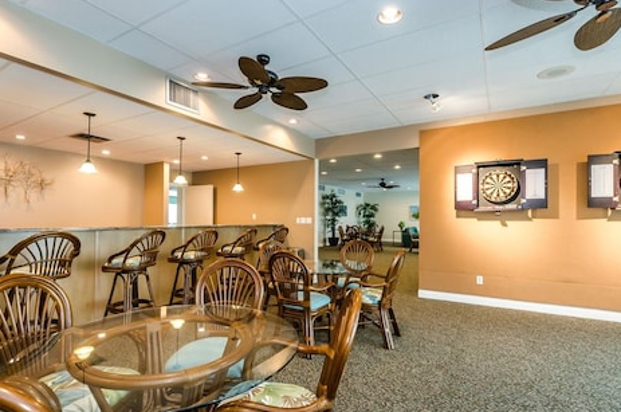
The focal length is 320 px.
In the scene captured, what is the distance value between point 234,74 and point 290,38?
2.98ft

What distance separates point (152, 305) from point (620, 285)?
562cm

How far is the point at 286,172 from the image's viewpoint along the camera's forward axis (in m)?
6.81

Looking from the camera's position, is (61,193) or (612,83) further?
(61,193)

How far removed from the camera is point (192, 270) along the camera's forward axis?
4128 mm

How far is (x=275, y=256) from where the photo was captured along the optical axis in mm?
3038

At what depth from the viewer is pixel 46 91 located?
3.17 m

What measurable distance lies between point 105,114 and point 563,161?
227 inches

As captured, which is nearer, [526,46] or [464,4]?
[464,4]

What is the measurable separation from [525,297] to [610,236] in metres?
1.21

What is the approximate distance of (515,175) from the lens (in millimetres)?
4494

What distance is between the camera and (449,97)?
162 inches

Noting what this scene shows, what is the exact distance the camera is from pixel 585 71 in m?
3.44

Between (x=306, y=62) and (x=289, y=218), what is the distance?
12.8 feet

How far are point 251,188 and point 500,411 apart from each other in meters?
6.09

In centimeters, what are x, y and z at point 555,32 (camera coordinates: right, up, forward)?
(201, 141, 275)

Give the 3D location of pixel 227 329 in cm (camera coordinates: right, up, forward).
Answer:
(-49, -73, 186)

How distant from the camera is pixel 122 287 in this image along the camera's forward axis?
376 centimetres

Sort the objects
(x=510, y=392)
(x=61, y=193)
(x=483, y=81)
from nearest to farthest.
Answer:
(x=510, y=392) → (x=483, y=81) → (x=61, y=193)

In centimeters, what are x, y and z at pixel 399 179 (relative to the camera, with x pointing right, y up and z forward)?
(292, 86, 1085)

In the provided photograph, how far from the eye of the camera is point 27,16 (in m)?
2.41

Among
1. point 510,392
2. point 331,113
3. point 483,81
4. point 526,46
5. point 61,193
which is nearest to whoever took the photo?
point 510,392

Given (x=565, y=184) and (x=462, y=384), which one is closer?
(x=462, y=384)
